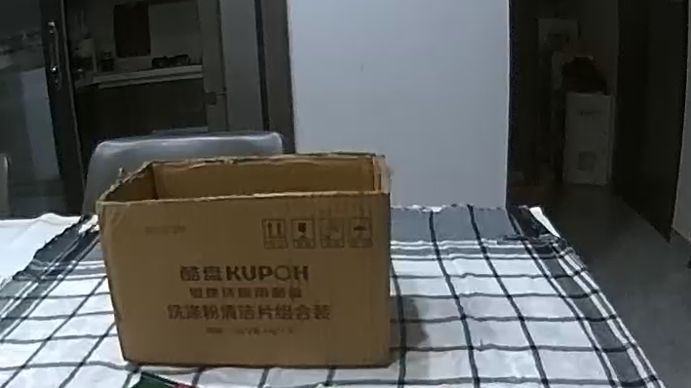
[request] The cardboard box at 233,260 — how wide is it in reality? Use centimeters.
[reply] around 22.7 cm
